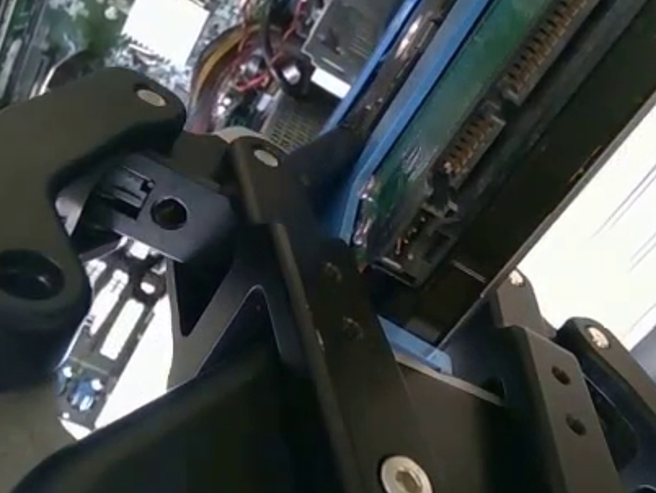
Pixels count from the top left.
From the viewpoint of this photo, pixel [196, 456] is 0.069 m away.
Pixel [98, 386] sits 0.434 m from the camera.
In the real scene, pixel [585, 467] and pixel [98, 386] are separated by 0.399 m, point to point.
Looking through the camera, pixel [361, 46] is about 0.308 m away.
